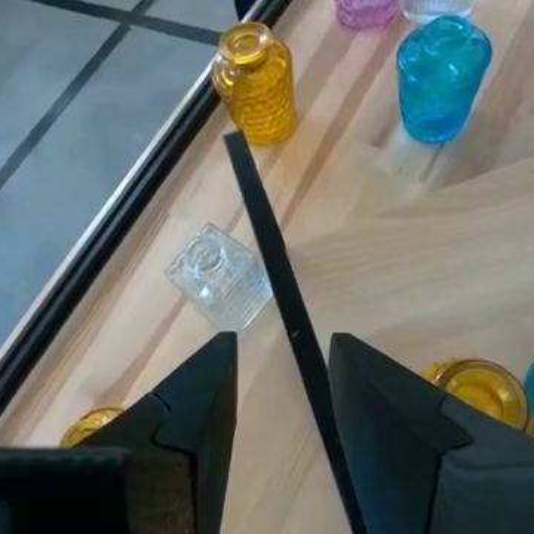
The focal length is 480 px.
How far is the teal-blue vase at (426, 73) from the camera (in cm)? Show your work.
Actual size ≈ 6.8 cm
Endpoints: (398, 62), (477, 93)
Size in the image = √((477 − 398)² + (93 − 62)²) = 85 px
Depth = focal length × actual size ÷ size in the image = 480 × 6.8 ÷ 85 = 38.4 cm
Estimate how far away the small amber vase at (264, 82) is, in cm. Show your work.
Actual size ≈ 6.8 cm
Endpoints: (216, 86), (293, 81)
Size in the image = √((293 − 216)² + (86 − 81)²) = 77 px
Depth = focal length × actual size ÷ size in the image = 480 × 6.8 ÷ 77 = 42.4 cm
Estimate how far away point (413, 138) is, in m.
0.438
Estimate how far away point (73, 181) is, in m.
1.700
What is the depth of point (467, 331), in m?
0.312
